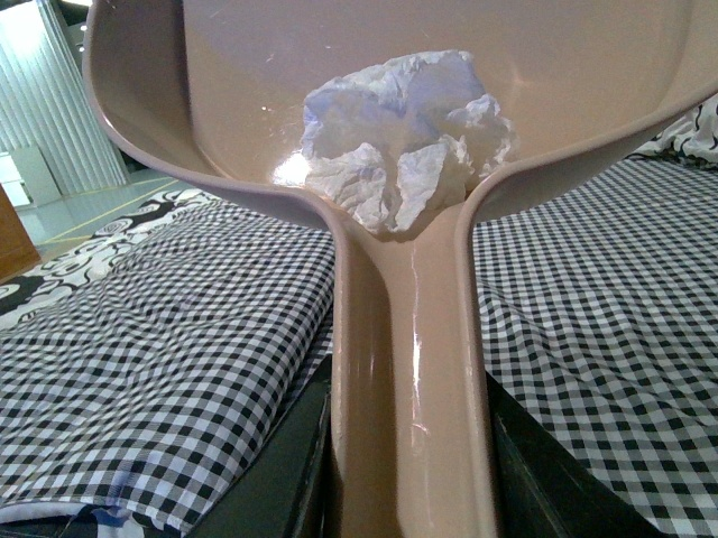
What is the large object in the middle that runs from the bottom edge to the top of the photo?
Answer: It is a beige-pink dustpan.
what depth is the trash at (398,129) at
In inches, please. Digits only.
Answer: 4.9
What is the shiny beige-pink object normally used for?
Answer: It is normally used for collecting swept-up dirt and rubbish.
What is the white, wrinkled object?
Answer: It is a crumpled piece of thin paper or tissue.
